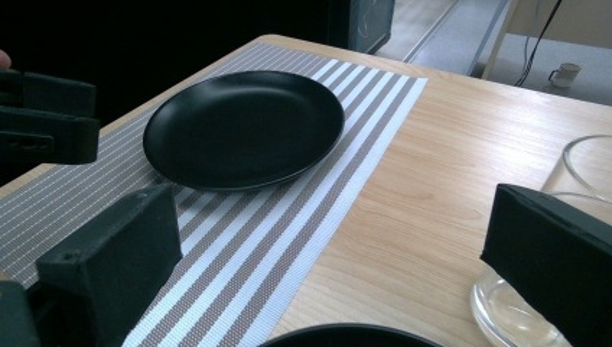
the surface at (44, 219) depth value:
286 mm.
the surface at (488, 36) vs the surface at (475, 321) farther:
The surface at (488, 36).
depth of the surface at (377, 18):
1715 mm.
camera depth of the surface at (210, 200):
295 mm.
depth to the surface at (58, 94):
218 mm.
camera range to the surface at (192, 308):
223 mm.
